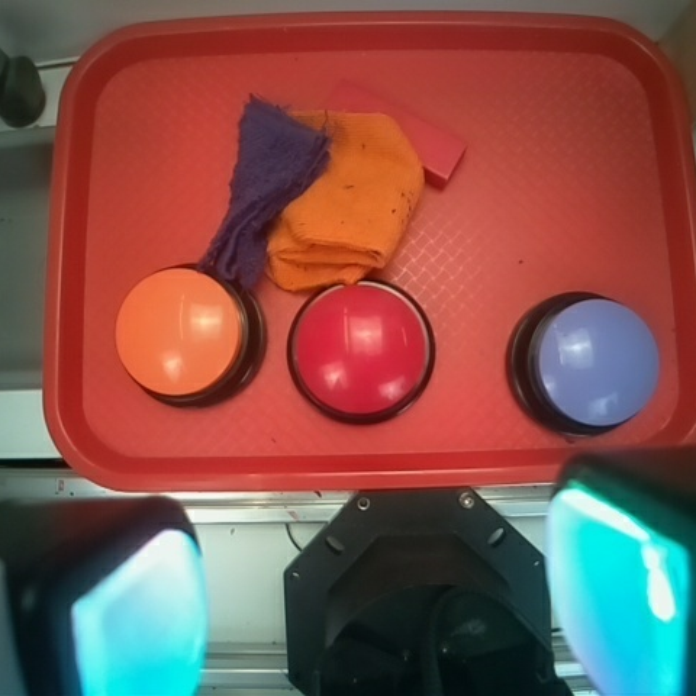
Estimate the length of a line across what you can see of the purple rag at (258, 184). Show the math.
Actual span ≈ 10.3 cm
Edge pixels: (209, 273), (295, 118)
Apparent span = √((295 − 209)² + (273 − 118)²) = 177 px
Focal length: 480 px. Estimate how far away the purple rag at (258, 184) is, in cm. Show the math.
Distance from the camera = focal length × actual span / apparent span = 480 × 10.3 / 177 = 27.9 cm
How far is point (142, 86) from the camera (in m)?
0.295
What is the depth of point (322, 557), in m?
0.260
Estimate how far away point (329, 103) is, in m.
0.286
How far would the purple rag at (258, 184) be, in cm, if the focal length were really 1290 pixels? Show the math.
Distance from the camera = focal length × actual span / apparent span = 1290 × 10.3 / 177 = 75.1 cm
